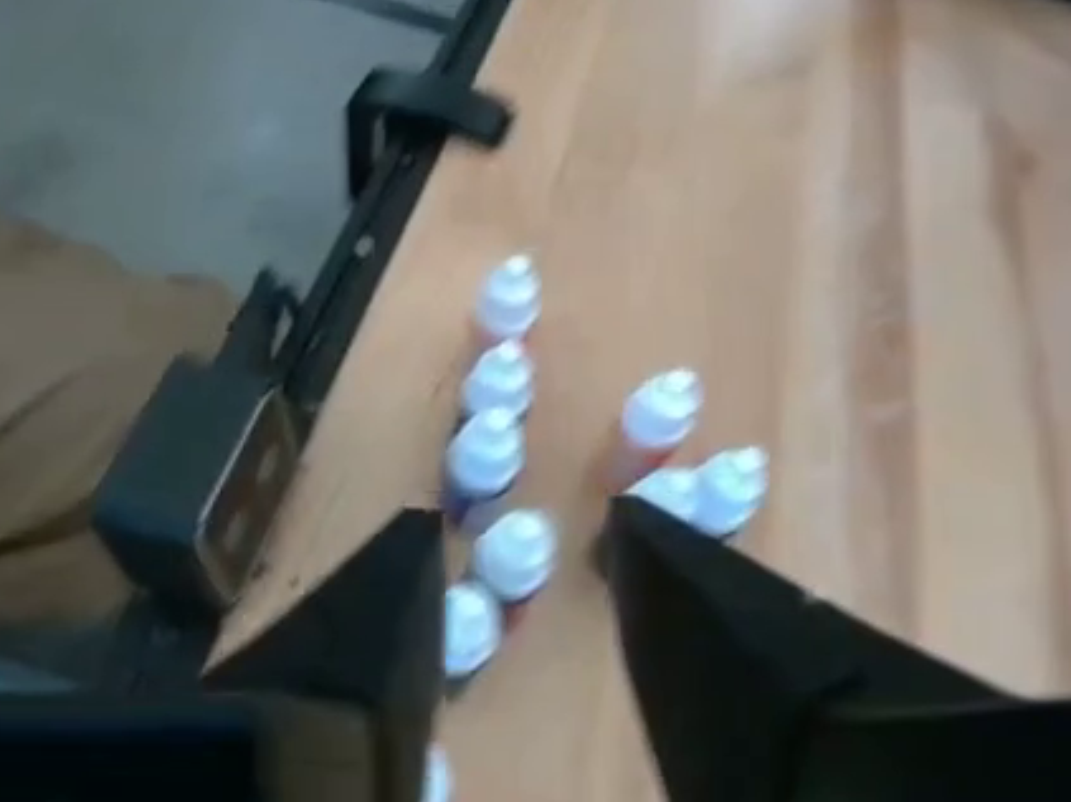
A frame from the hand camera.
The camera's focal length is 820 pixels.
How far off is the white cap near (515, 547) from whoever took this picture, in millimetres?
Looks like 191 millimetres.
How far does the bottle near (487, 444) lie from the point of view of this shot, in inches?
Around 7.8 inches.
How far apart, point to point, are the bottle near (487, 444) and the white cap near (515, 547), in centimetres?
Looks like 2.6 centimetres.
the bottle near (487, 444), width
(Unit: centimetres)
About 1.8 centimetres across.
